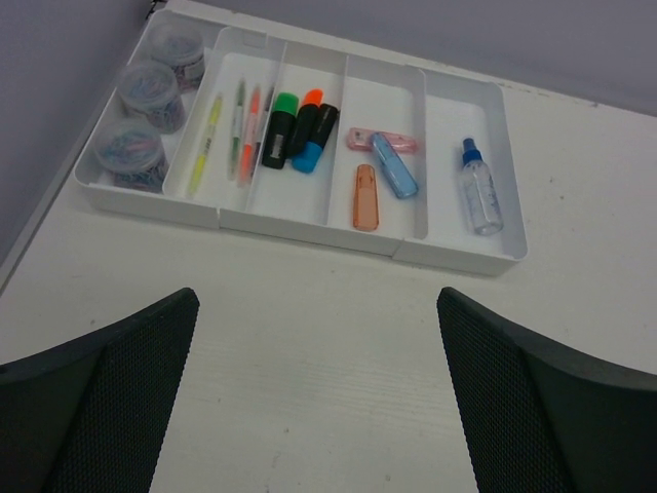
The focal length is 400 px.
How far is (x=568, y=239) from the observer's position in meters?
0.481

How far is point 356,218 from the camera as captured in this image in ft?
1.401

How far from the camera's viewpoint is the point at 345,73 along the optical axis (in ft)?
1.681

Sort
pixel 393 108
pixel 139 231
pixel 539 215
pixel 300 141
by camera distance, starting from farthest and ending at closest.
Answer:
pixel 393 108, pixel 539 215, pixel 300 141, pixel 139 231

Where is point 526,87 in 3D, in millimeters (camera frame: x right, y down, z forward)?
(290, -245, 602)

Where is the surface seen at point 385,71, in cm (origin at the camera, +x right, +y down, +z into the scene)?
(6.7, -23.6, 52.7)

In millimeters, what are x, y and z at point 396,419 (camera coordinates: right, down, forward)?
(55, 150, 353)

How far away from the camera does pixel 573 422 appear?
7.2 cm

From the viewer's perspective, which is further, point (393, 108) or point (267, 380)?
point (393, 108)

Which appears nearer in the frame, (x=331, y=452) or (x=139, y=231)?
(x=331, y=452)

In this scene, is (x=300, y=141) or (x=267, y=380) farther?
(x=300, y=141)

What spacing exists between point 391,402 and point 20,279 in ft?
1.143

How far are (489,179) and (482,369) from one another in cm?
39.0

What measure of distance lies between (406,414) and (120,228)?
1.057ft

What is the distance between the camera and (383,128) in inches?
19.85

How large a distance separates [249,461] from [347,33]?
0.576 m

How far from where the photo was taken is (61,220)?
1.255ft

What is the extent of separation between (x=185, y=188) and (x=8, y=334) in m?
0.196

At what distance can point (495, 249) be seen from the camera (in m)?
0.450

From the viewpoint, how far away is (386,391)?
0.362 metres

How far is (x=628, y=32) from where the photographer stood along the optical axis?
54.8 cm

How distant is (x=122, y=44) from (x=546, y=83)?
62.8 cm

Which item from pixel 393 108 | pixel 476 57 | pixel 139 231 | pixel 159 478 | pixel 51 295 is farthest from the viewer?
pixel 476 57
